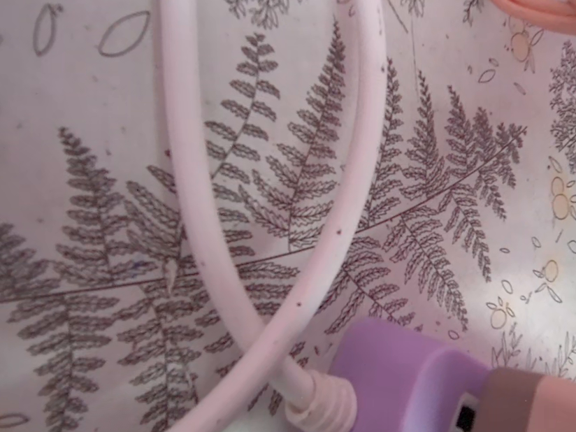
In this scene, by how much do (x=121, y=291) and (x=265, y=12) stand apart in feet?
0.217

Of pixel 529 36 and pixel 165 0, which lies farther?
pixel 529 36

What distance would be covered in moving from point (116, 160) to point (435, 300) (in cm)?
9.4

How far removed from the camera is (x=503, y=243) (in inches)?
6.06

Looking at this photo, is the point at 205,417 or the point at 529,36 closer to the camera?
the point at 205,417

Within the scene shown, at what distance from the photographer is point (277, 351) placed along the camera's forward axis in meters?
0.100

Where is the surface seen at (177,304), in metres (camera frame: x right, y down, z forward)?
(-0.022, 0.017, 0.108)

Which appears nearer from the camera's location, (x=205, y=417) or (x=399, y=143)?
(x=205, y=417)

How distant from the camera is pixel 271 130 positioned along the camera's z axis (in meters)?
0.115

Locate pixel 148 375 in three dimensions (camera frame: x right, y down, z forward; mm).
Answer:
(-27, 31, 105)

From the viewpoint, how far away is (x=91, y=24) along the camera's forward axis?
3.91 inches

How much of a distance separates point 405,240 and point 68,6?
0.094 meters

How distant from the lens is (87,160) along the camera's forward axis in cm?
10.0

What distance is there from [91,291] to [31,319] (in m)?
0.010

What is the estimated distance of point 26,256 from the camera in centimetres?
9.6

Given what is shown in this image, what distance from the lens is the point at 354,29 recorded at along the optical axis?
12.4 cm

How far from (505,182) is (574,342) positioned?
75 millimetres

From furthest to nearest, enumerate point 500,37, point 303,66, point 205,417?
point 500,37 > point 303,66 > point 205,417

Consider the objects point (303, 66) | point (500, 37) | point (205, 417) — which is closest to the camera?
point (205, 417)

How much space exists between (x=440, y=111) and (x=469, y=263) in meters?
0.047

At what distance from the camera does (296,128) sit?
0.118m

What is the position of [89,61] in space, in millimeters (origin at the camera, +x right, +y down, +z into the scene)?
(-37, -28, 99)

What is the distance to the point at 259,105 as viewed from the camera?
0.373 ft
